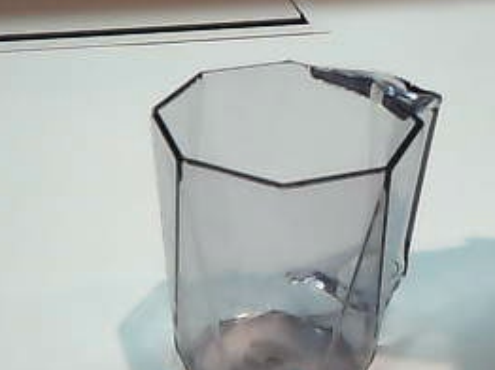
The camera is 0.226 meters above the work surface.
